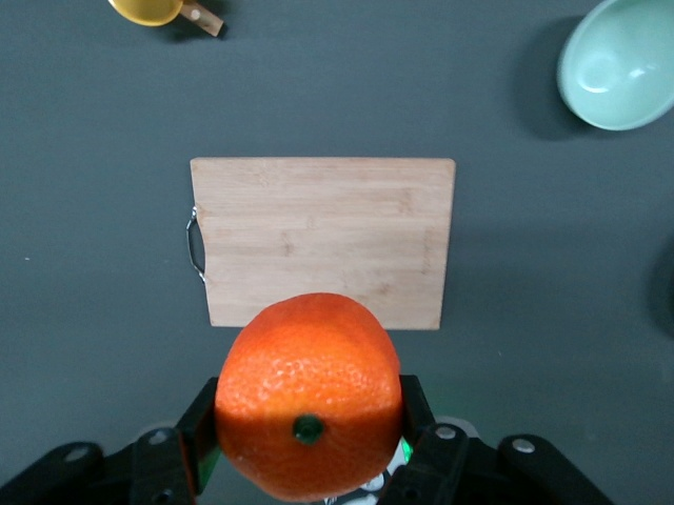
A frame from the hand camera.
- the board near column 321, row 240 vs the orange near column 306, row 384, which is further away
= board
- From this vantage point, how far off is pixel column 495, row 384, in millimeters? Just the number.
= 629
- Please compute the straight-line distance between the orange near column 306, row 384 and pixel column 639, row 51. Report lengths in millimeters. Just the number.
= 552
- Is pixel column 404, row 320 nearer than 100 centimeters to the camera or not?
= yep
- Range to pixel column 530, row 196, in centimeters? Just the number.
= 52.8
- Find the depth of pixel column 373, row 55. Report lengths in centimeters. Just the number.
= 47.5
